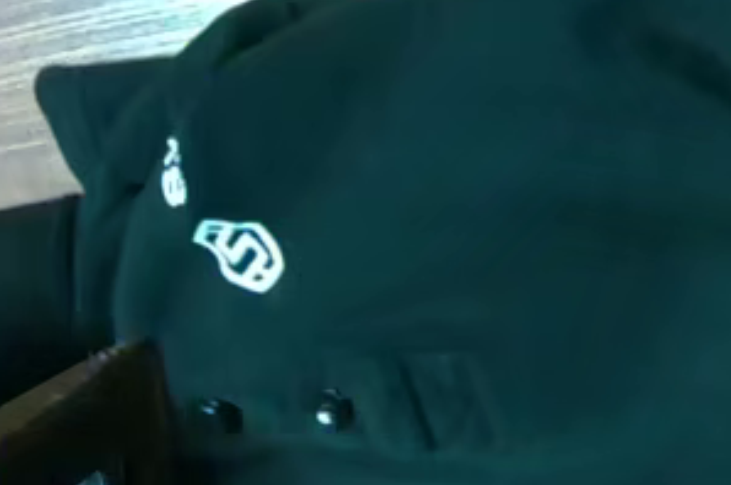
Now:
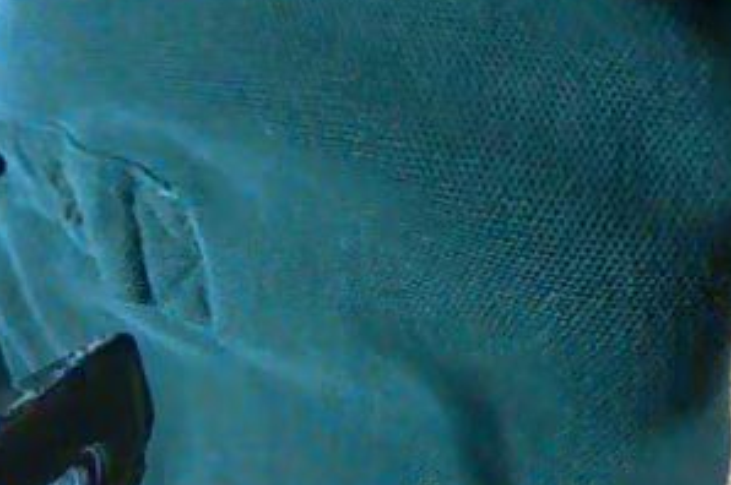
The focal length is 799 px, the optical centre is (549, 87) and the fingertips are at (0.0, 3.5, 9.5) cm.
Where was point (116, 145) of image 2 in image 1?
[392, 342]
